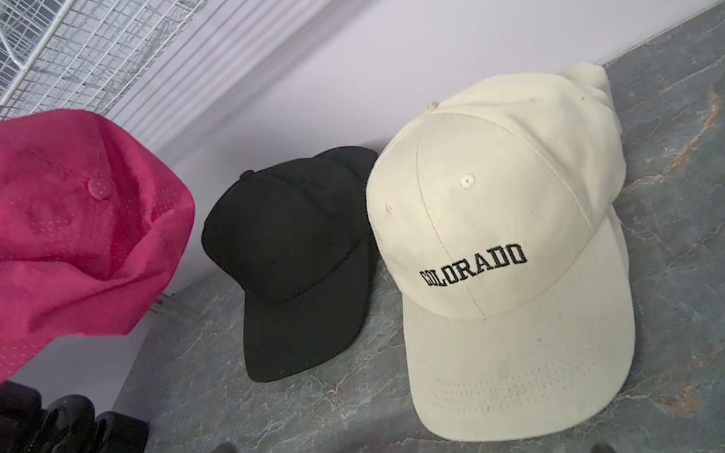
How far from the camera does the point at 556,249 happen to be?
0.24m

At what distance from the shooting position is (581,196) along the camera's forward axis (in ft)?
0.78

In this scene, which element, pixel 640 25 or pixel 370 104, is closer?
pixel 640 25

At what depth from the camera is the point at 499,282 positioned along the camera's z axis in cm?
25.3

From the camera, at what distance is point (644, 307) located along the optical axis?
23.0cm

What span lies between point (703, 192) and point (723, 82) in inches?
3.90

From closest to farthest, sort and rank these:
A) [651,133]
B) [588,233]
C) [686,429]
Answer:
[686,429] → [588,233] → [651,133]

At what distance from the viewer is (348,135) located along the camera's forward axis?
499 millimetres

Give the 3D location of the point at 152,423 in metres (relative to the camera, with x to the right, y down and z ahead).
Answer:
(-0.287, 0.256, 0.571)

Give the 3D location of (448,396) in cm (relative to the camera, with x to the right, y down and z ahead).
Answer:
(6.2, 11.2, 26.7)

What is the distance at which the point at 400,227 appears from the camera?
27.3 cm

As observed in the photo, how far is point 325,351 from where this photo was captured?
37.5cm

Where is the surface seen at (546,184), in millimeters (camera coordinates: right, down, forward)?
(113, -24, 230)

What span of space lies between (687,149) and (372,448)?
1.058ft

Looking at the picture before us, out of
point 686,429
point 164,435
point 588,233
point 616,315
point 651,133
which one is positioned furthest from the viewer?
point 164,435

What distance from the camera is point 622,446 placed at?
0.654ft

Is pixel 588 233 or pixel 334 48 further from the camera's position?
pixel 334 48

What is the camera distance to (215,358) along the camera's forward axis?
557 mm

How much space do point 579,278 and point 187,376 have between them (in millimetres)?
538

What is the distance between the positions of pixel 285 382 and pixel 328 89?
0.31 meters

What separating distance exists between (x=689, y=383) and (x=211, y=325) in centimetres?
59.0

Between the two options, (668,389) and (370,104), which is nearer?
(668,389)

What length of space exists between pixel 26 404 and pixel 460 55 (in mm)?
607
